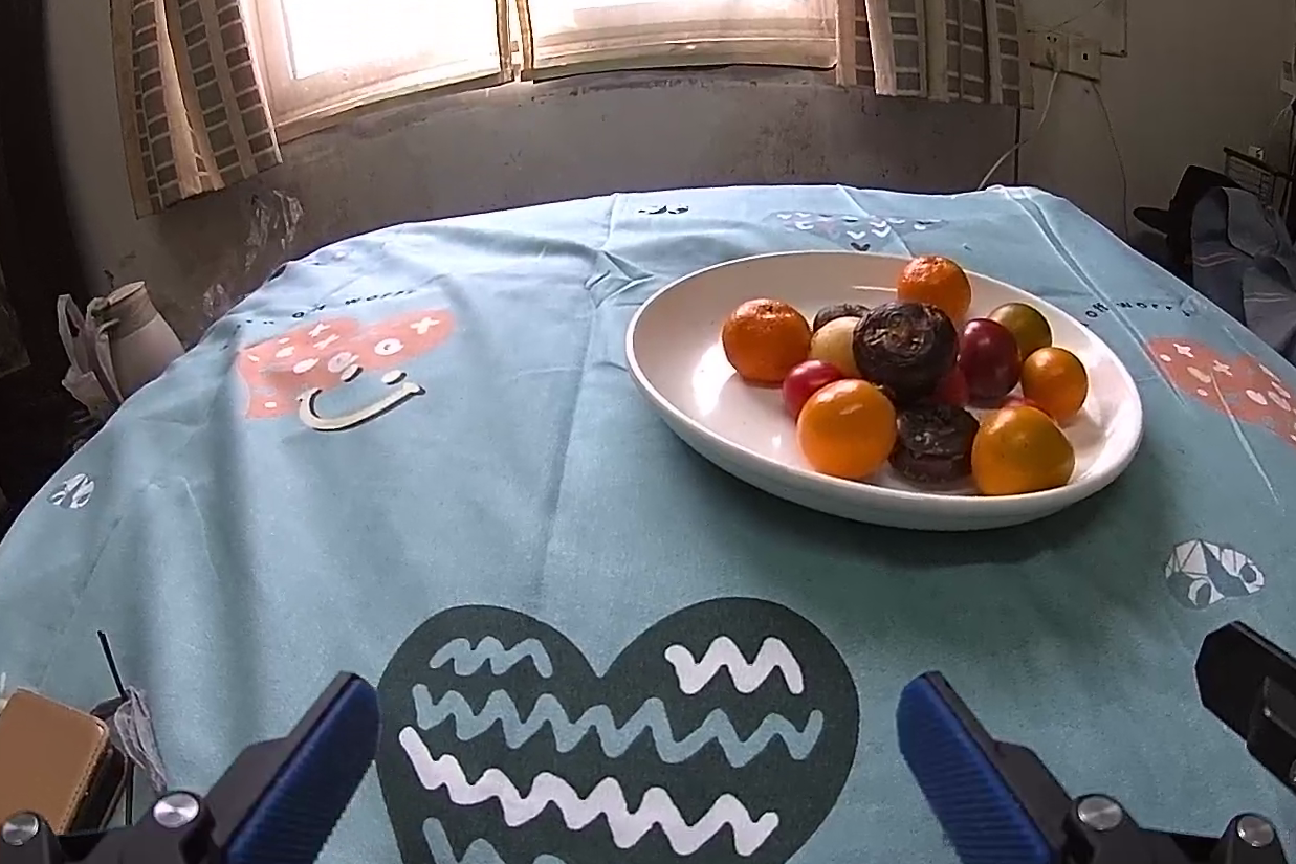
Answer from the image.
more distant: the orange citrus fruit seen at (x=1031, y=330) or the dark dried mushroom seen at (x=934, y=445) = The orange citrus fruit.
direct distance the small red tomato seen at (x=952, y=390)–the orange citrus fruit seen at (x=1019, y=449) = 59 mm.
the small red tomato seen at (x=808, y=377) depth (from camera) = 266 mm.
